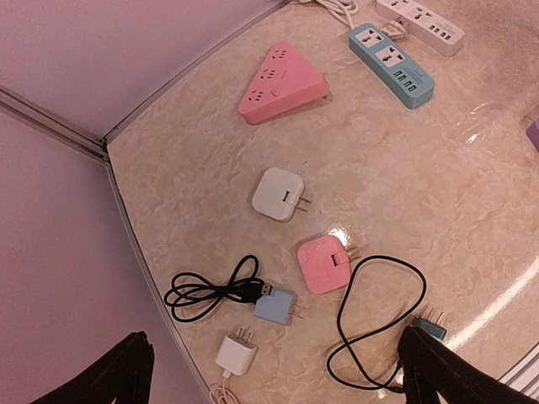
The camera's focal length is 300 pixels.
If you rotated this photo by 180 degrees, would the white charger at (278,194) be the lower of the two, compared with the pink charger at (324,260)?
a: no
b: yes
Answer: b
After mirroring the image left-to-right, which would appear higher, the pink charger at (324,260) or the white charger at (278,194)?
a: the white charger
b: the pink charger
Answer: a
